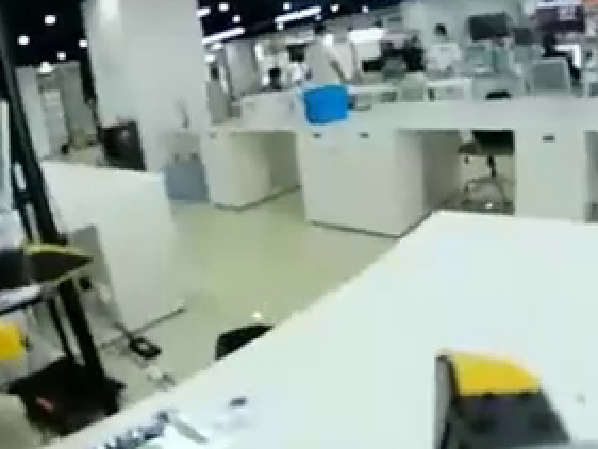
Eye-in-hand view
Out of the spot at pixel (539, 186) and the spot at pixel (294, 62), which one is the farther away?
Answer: The spot at pixel (294, 62) is deeper.
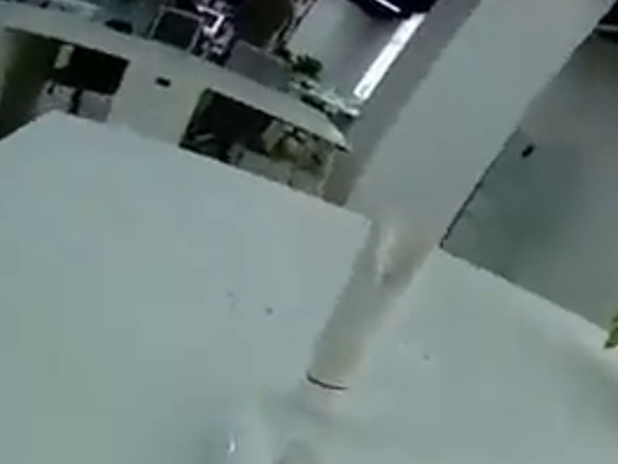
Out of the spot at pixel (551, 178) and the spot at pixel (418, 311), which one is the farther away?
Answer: The spot at pixel (551, 178) is deeper.
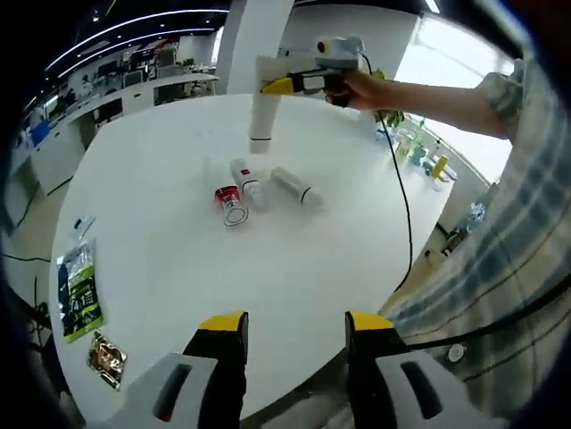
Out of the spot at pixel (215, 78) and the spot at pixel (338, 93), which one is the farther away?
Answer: The spot at pixel (215, 78) is deeper.
